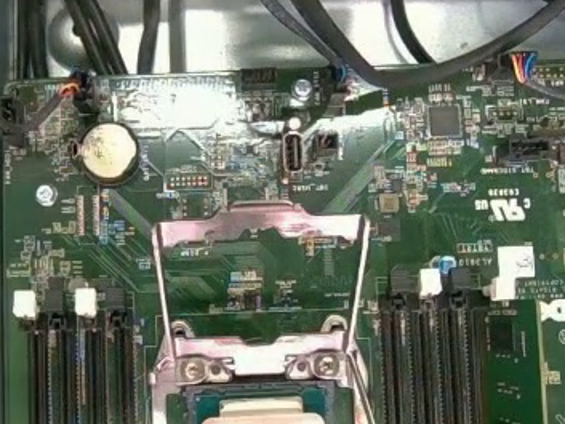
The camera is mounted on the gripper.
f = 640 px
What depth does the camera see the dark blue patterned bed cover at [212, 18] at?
not visible
What distance is the cpu cover at [260, 215] from the camera at?
22.6 centimeters
So how far away from us is the spot at pixel [469, 303] in this picture?
22.5 centimeters
